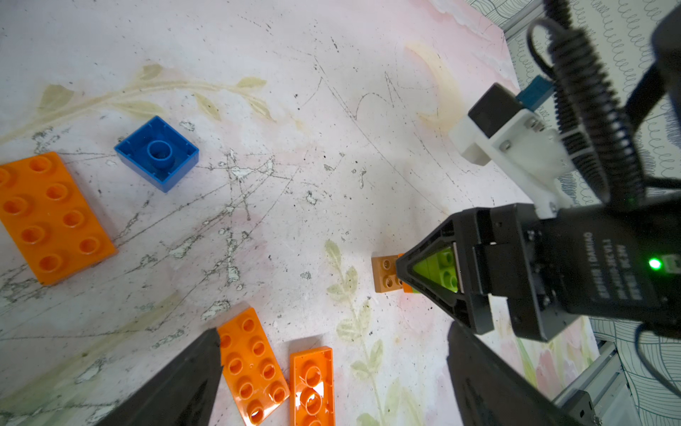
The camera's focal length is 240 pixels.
gripper advance needed to reach the broad orange plate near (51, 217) (inches)	1.9
fingertips to the blue square along approach axis (inches)	3.6
the blue square side-to-side offset from the fingertips (inches; count right as positive)	-4.5
the broad orange plate left or right of hand	left
